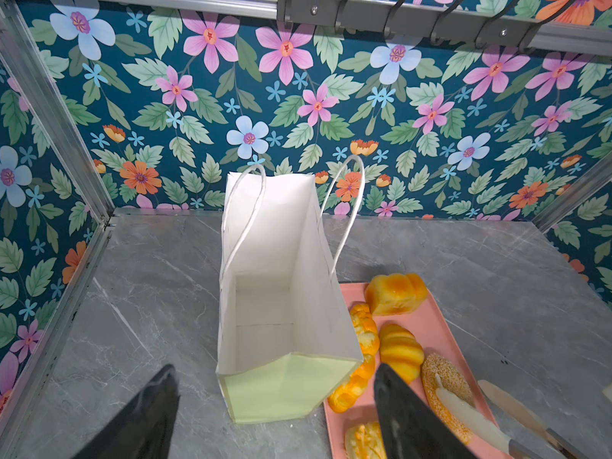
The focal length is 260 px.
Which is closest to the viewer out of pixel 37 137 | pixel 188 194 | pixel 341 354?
pixel 341 354

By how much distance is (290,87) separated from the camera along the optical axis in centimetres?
47.1

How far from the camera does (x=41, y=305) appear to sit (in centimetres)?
42.1

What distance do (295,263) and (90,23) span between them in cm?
47.1

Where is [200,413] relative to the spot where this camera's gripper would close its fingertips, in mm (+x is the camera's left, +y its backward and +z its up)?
(147, -271, -205)

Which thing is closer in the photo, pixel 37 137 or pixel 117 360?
pixel 117 360

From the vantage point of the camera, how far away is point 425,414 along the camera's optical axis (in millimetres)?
71

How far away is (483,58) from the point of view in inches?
19.39

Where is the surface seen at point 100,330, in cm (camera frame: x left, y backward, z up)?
(35.4, -40.2, -16.3)

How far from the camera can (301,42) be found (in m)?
0.424

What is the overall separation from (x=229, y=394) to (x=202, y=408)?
0.699 feet

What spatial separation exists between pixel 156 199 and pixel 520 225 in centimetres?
98.1

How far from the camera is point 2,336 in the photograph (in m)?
0.349

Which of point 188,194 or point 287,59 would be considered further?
point 188,194

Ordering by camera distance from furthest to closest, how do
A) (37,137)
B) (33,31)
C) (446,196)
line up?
(446,196) > (37,137) > (33,31)

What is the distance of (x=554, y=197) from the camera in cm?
77.3

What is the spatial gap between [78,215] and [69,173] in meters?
0.088

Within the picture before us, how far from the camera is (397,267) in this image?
2.008 ft

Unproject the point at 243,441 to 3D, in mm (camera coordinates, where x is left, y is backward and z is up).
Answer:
(91, -356, -285)

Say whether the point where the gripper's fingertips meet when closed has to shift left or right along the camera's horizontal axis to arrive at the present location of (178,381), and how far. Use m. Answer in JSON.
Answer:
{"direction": "left", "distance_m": 0.191}

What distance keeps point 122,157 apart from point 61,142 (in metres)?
0.101

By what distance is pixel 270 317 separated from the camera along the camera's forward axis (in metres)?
0.477

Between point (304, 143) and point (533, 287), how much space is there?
0.607 meters

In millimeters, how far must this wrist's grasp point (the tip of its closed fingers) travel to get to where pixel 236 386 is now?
135

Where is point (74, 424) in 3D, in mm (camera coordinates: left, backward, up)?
(326, -323, -258)

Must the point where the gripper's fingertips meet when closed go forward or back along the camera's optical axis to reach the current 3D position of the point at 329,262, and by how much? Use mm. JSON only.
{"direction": "forward", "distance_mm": 157}

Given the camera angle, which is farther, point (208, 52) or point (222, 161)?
point (222, 161)
